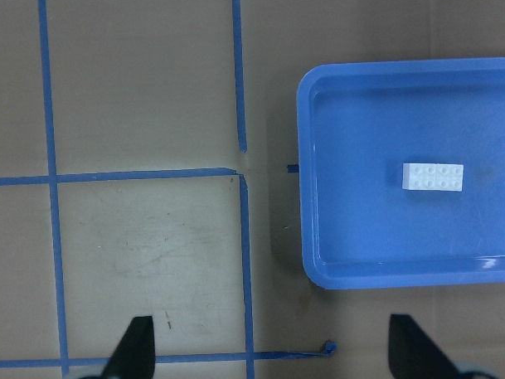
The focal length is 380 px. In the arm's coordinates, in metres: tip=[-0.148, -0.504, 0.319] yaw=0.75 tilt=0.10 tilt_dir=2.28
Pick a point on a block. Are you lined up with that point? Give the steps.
Block: pixel (420, 176)
Going straight down, the gripper lands at: (254, 224)
Gap right in the picture ≈ 0.200 m
Gap up in the picture ≈ 0.057 m
Picture right, in the arm's axes = (cos(yaw), sin(yaw)) = (cos(0.75), sin(0.75)) = (0.732, 0.682)
Picture up, in the arm's axes = (-sin(yaw), cos(yaw)) = (-0.682, 0.732)
Move = gap right × picture right + gap up × picture up = 0.200 × (0.732, 0.682) + 0.057 × (-0.682, 0.732) = (0.108, 0.178) m
Target = tip + move = (-0.148, -0.504) + (0.108, 0.178) = (-0.040, -0.326) m
Distance to move = √(0.108² + 0.178²) = 0.208 m
Lined up (within 0.02 m)? 0.208 ≥ 0.02, so no
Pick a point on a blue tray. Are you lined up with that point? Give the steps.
Blue tray: pixel (372, 117)
Going straight down, the gripper lands at: (254, 224)
Gap right in the picture ≈ 0.150 m
Gap up in the picture ≈ 0.131 m
Picture right, in the arm's axes = (cos(yaw), sin(yaw)) = (cos(0.75), sin(0.75)) = (0.732, 0.682)
Picture up, in the arm's axes = (-sin(yaw), cos(yaw)) = (-0.682, 0.732)
Move = gap right × picture right + gap up × picture up = 0.150 × (0.732, 0.682) + 0.131 × (-0.682, 0.732) = (0.020, 0.198) m
Target = tip + move = (-0.148, -0.504) + (0.020, 0.198) = (-0.128, -0.306) m
Distance to move = √(0.020² + 0.198²) = 0.199 m
Lined up (within 0.02 m)? 0.199 ≥ 0.02, so no
